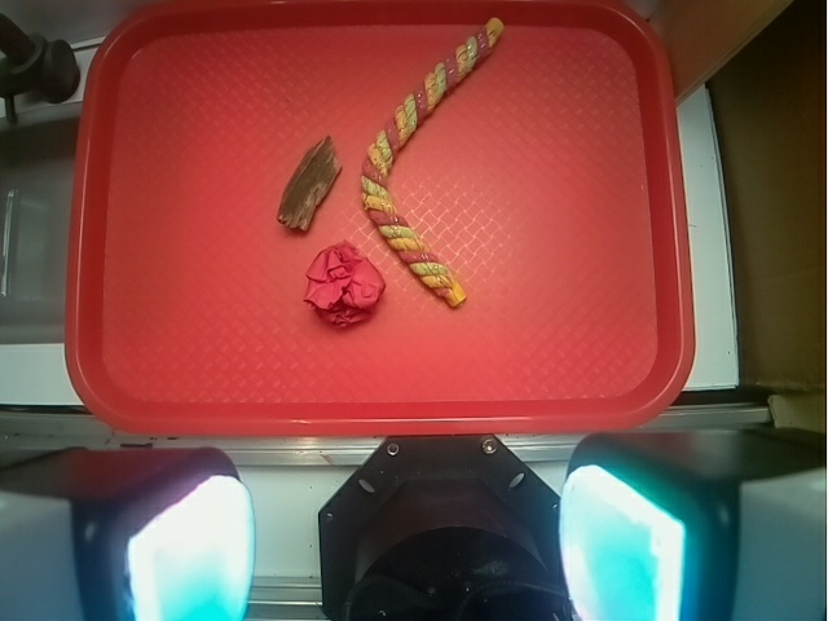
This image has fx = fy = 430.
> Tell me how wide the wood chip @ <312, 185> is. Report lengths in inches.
I'd estimate 1.0 in.
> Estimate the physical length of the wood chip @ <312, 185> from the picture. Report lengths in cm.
Roughly 6.5 cm at its longest.
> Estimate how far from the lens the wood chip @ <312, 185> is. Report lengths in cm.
27.9 cm, roughly.
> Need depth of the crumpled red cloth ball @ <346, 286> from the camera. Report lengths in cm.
Close to 24.5 cm.
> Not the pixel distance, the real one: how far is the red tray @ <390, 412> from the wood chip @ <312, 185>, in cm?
About 15.5 cm, straight-line.
